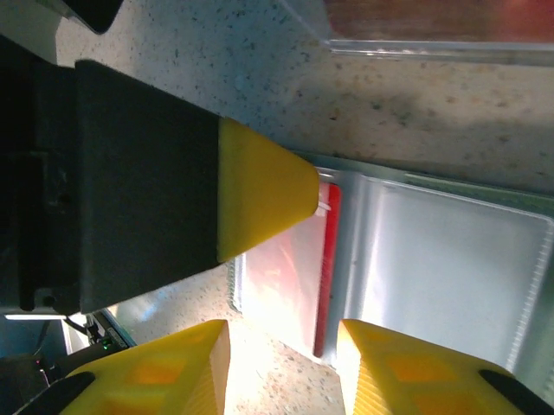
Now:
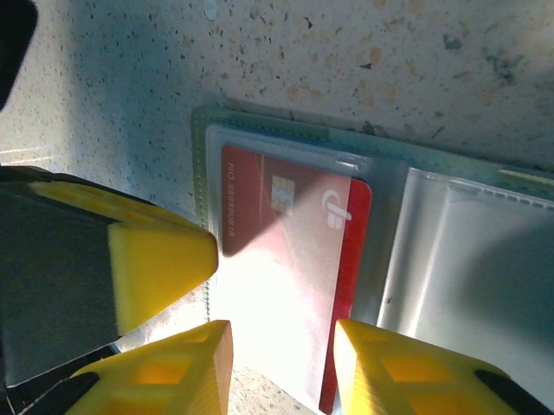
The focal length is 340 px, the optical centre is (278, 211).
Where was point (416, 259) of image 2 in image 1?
[366, 232]
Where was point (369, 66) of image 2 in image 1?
[334, 118]
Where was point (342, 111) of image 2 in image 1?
[321, 145]
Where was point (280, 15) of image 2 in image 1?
[282, 88]
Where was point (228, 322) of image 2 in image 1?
on the gripper
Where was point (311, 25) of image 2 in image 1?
[301, 95]
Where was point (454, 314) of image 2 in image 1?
[390, 264]
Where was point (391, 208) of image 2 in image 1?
[349, 201]
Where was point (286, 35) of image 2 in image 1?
[286, 100]
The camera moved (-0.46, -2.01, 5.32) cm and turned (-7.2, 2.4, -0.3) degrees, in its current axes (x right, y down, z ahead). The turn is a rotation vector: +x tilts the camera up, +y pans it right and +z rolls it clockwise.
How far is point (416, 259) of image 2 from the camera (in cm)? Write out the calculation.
Match in image 1: (366, 232)
Lens distortion: small
Corrected for the turn = (366, 232) rotated by (7.2, -2.4, 0.3) degrees = (351, 190)
Parallax in y = 190 − 259 = -69 px
Pixels from centre = 190 − 211 = -21 px
Depth = (focal length × move down − pixels from centre × move ahead) / parallax = (340 × (-2.01) − (-21) × 5.32) / (-69) = (-683.4 − (-111.72)) / (-69) = -571.68 / (-69) = 8.3 cm
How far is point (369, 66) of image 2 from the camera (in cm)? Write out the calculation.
Match in image 1: (334, 118)
Lens distortion: small
Corrected for the turn = (334, 118) rotated by (7.2, -2.4, 0.3) degrees = (322, 71)
Parallax in x = 322 − 369 = -47 px
Pixels from centre = 322 − 278 = 44 px
Depth = (focal length × move right − pixels from centre × move ahead) / parallax = (340 × (-0.46) − 44 × 5.32) / (-47) = (-156.4 − 234.08) / (-47) = -390.48 / (-47) = 8.3 cm
